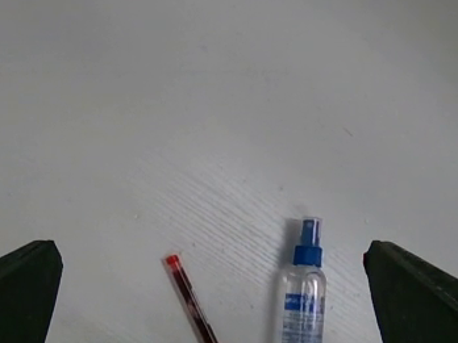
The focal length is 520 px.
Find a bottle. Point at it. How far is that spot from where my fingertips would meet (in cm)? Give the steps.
Where the fingertips would meet: pixel (212, 251), depth ≈ 14.9 cm
Bottle: pixel (300, 302), depth ≈ 40.1 cm
Forward = object depth - fingertip depth = 40.1 - 14.9 = 25.2 cm
Right of the fingertips ≈ 5.9 cm
Down from the fingertips ≈ 6.8 cm
Distance = sqrt(forward^2 + right^2 + down^2) = sqrt(25.2^2 + 5.9^2 + 6.8^2) = 26.8 cm
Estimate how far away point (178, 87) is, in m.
0.413
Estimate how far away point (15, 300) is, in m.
0.120
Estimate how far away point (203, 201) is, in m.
0.407
